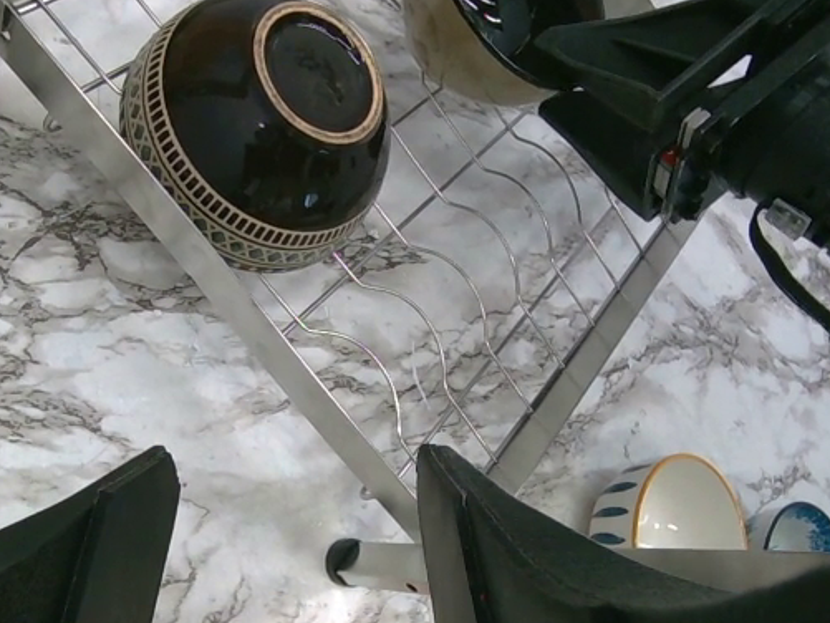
Question: fingertips to the cream bowl @ x=673, y=502 under 10 cm?
1) Yes
2) No
Answer: 2

Question: Fingertips to the glossy black bowl @ x=252, y=108: how far?
1) 45.5 cm
2) 13.0 cm
3) 24.3 cm
Answer: 2

